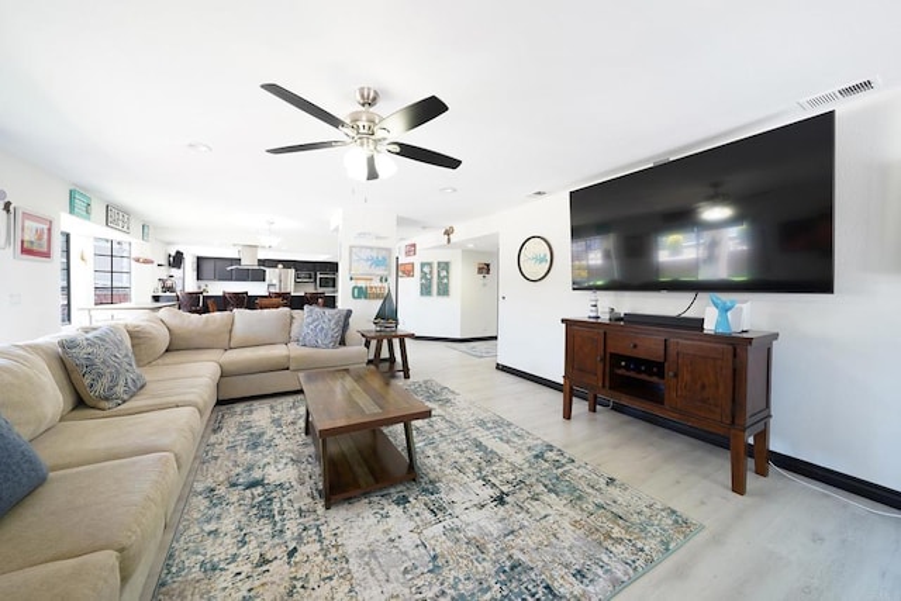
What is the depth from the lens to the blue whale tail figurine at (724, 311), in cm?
219.1
